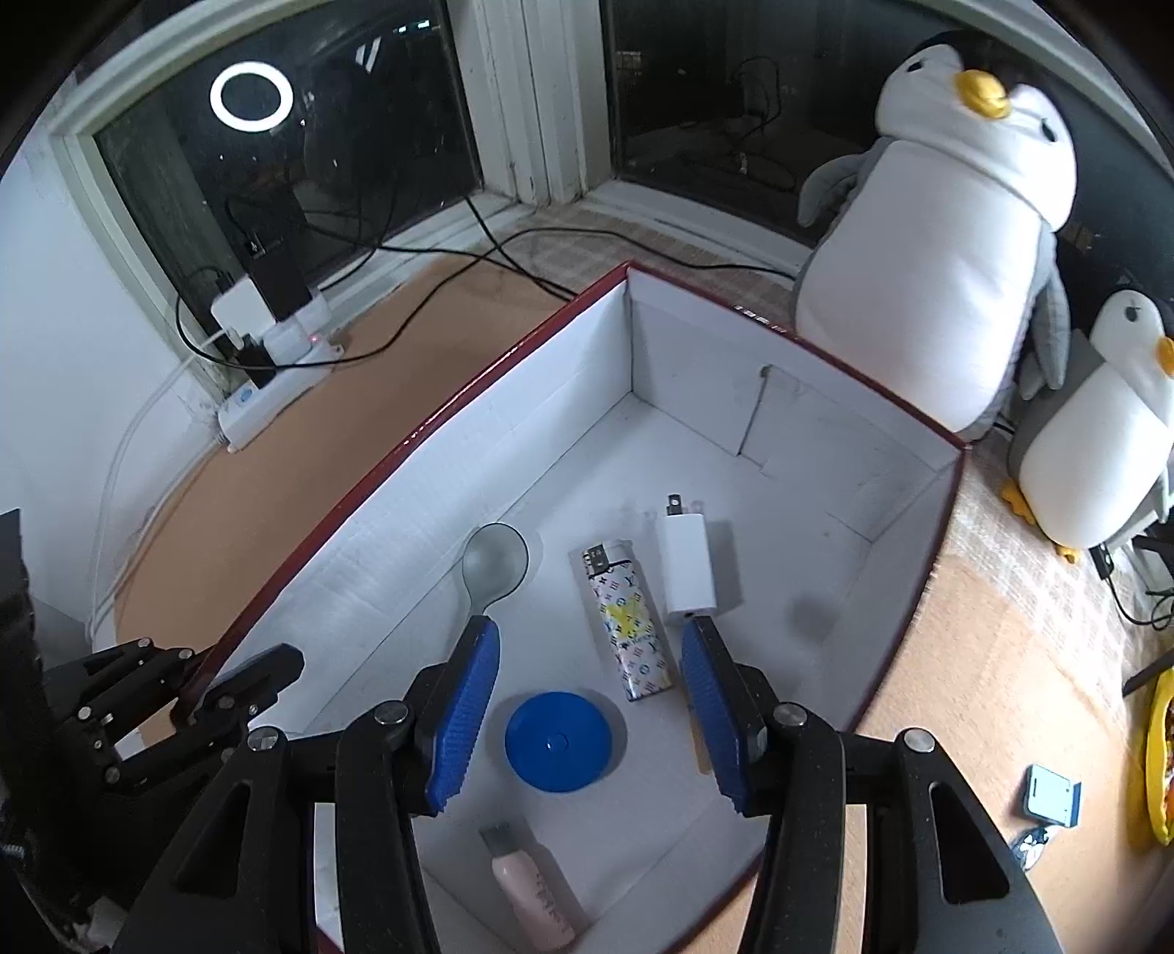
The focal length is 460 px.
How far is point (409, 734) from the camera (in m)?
0.072
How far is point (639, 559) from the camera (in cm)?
24.0
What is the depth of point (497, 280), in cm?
37.7
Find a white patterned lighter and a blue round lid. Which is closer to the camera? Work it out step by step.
White patterned lighter: at (609, 564), depth ≈ 23.0 cm
Blue round lid: at (556, 737), depth ≈ 18.9 cm
Comparison: 18.9 < 23.0
Closer to the camera: blue round lid
